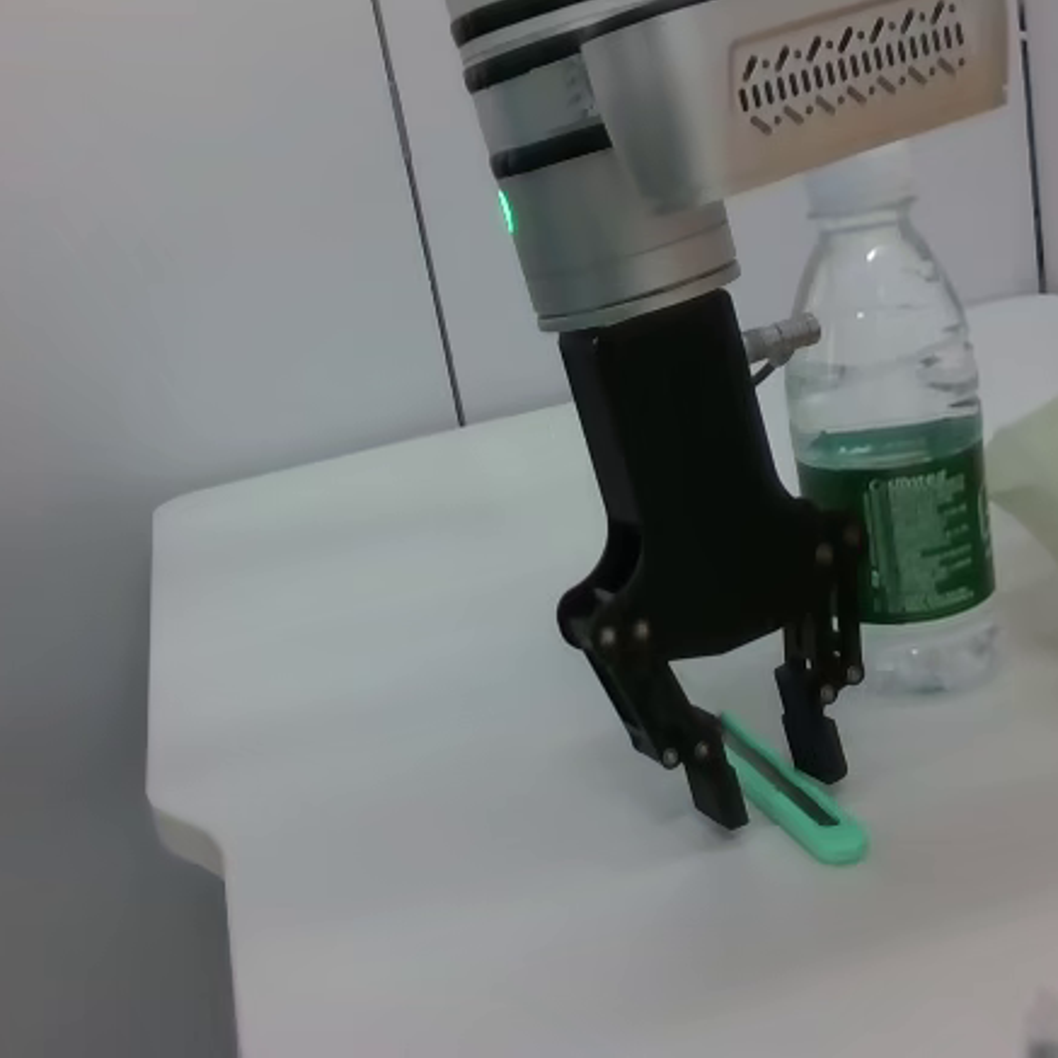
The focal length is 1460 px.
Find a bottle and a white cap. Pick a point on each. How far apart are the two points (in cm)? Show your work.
Bottle: at (882, 393), depth ≈ 45.0 cm
White cap: at (877, 180), depth ≈ 43.9 cm
Offset across the image ≈ 6.3 cm
Depth offset = 45.0 - 43.9 = 1.1 cm
Straight-line distance = √(offset across the image² + depth offset²) = √(6.3² + 1.1²) = 6.4 cm
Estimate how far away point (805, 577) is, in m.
0.396
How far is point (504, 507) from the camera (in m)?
0.754
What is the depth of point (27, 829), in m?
0.938
